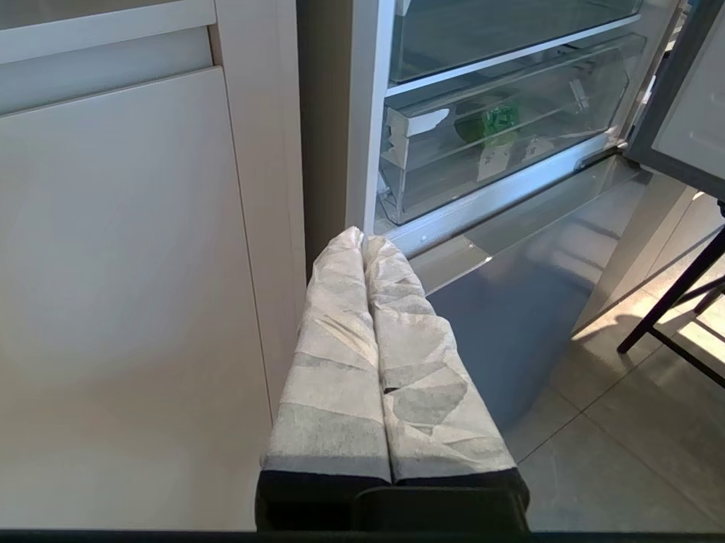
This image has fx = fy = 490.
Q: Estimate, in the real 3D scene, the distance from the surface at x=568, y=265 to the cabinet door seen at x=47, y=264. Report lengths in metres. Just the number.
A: 0.785
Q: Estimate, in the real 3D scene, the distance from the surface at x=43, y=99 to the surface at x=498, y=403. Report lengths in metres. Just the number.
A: 1.042
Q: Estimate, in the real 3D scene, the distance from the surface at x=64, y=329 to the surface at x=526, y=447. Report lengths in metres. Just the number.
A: 1.224
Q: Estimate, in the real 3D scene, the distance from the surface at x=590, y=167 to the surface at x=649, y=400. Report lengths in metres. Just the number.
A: 0.937
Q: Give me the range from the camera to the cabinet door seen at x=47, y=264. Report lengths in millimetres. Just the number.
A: 375
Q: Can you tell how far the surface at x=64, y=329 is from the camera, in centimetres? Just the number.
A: 41.7
